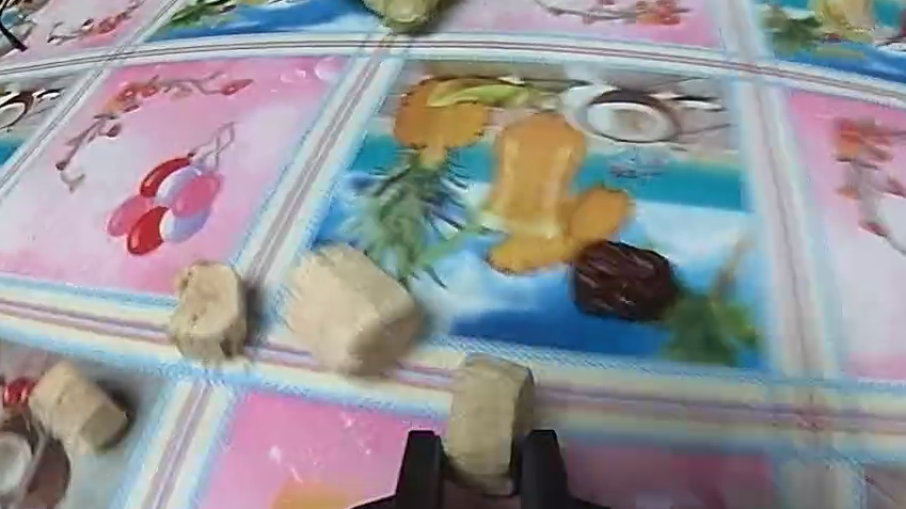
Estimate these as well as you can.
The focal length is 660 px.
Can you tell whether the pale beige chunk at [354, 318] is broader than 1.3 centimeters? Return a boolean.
True

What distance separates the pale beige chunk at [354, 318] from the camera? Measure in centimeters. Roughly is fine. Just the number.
13

